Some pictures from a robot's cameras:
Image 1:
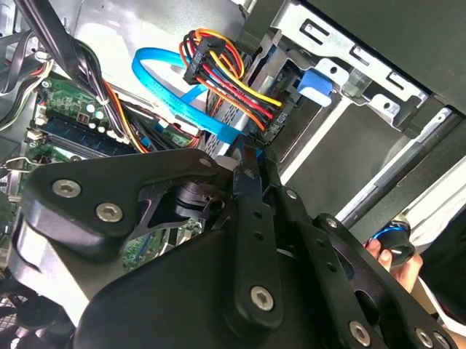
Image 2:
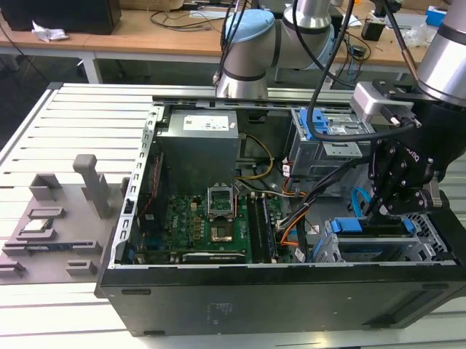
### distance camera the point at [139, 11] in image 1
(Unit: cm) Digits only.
25.5

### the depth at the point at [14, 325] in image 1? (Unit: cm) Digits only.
30.5

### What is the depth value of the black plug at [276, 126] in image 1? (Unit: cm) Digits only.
15.1

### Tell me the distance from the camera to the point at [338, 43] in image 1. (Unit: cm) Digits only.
11.8

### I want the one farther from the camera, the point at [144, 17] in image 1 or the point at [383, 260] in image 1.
point at [383, 260] in image 1

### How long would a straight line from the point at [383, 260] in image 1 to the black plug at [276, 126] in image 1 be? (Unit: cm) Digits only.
32.7

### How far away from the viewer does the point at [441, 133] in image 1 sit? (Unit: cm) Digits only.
14.2

